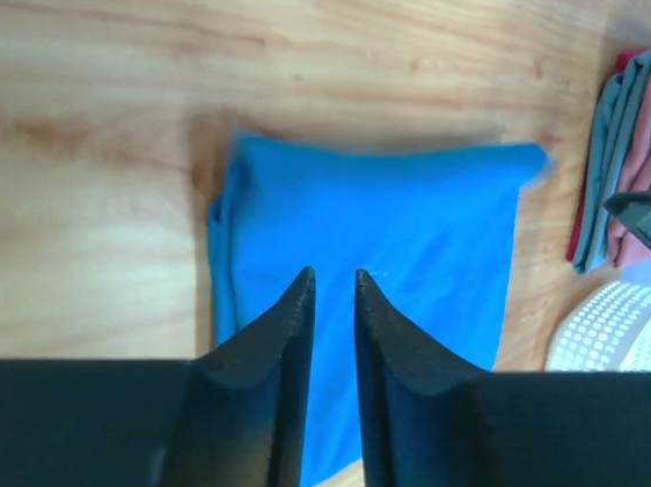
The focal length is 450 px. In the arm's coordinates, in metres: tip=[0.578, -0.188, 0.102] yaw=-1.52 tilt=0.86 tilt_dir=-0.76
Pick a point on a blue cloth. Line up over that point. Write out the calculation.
Blue cloth: pixel (619, 105)
Where the gripper would land: (235, 229)
Gap right in the picture: about 0.404 m
Gap up in the picture: about 0.038 m
Picture right, in the arm's axes = (cos(yaw), sin(yaw)) = (cos(-1.52), sin(-1.52)) = (0.051, -0.999)
Picture up, in the arm's axes = (-sin(yaw), cos(yaw)) = (0.999, 0.051)
Move = gap right * picture right + gap up * picture up = 0.404 * (0.051, -0.999) + 0.038 * (0.999, 0.051) = (0.059, -0.402) m
Target = tip + move = (0.578, -0.188) + (0.059, -0.402) = (0.637, -0.590) m
Distance to move = sqrt(0.059^2 + (-0.402)^2) = 0.406 m
Already lined up (within 0.02 m)? 0.406 >= 0.02, so no
